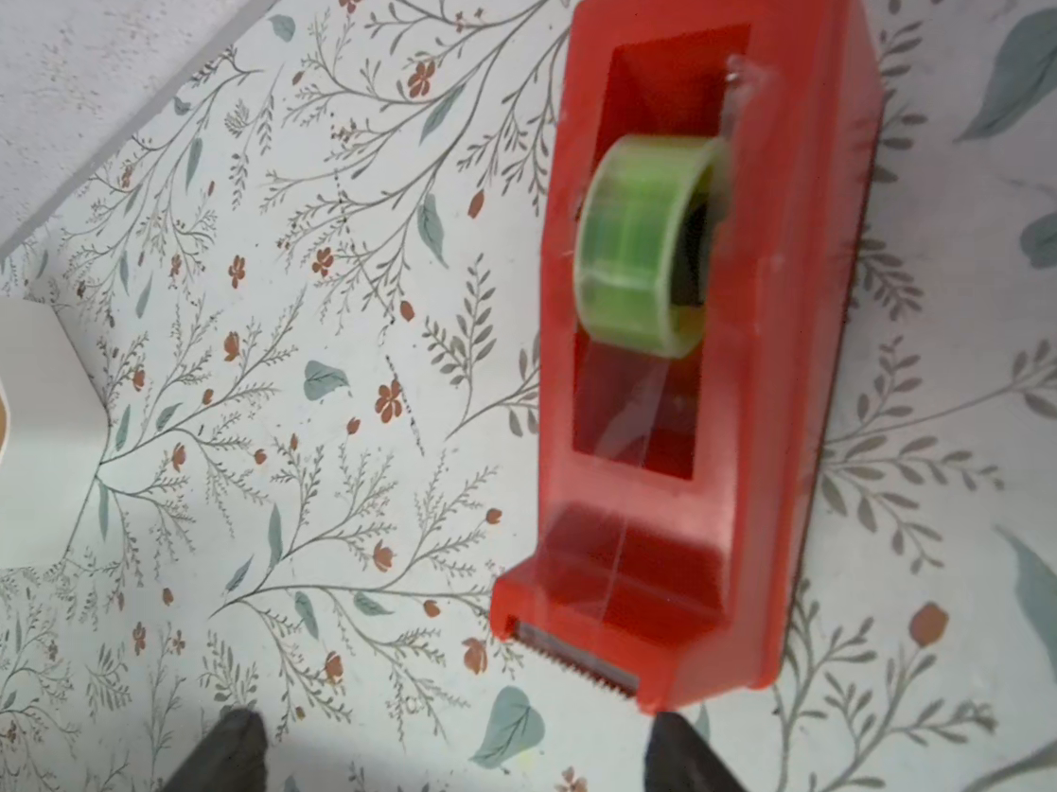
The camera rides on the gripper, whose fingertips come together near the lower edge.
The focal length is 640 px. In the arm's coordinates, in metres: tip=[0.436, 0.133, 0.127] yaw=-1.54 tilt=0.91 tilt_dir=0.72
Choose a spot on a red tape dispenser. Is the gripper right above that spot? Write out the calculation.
Red tape dispenser: at (801, 325)
Spot straight below the gripper: (600, 689)
Offset right in the picture ≈ 0.039 m
Offset up in the picture ≈ 0.070 m
Picture right, in the arm's axes = (cos(yaw), sin(yaw)) = (cos(-1.54), sin(-1.54)) = (0.031, -1.000)
Picture up, in the arm's axes = (-sin(yaw), cos(yaw)) = (1.000, 0.031)
Move = offset right × picture right + offset up × picture up = 0.039 × (0.031, -1.000) + 0.070 × (1.000, 0.031) = (0.071, -0.037) m
Goal = tip + move = (0.436, 0.133) + (0.071, -0.037) = (0.507, 0.096) m
Distance to move = √(0.071² + (-0.037)²) = 0.080 m
Lined up (within 0.02 m)? 0.080 ≥ 0.02, so no
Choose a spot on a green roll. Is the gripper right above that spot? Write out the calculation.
Green roll: at (643, 266)
Spot straight below the gripper: (600, 689)
Offset right in the picture ≈ 0.018 m
Offset up in the picture ≈ 0.077 m
Picture right, in the arm's axes = (cos(yaw), sin(yaw)) = (cos(-1.54), sin(-1.54)) = (0.031, -1.000)
Picture up, in the arm's axes = (-sin(yaw), cos(yaw)) = (1.000, 0.031)
Move = offset right × picture right + offset up × picture up = 0.018 × (0.031, -1.000) + 0.077 × (1.000, 0.031) = (0.078, -0.016) m
Goal = tip + move = (0.436, 0.133) + (0.078, -0.016) = (0.514, 0.117) m
Distance to move = √(0.078² + (-0.016)²) = 0.080 m
Lined up (within 0.02 m)? 0.080 ≥ 0.02, so no
